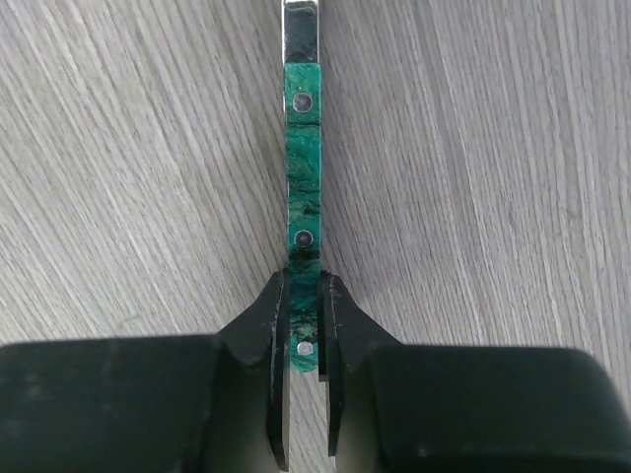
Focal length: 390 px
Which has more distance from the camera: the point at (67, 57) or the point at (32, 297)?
The point at (32, 297).
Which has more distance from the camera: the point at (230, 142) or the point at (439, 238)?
The point at (439, 238).
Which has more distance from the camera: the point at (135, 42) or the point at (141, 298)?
The point at (141, 298).
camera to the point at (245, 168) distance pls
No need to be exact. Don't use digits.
Five inches.
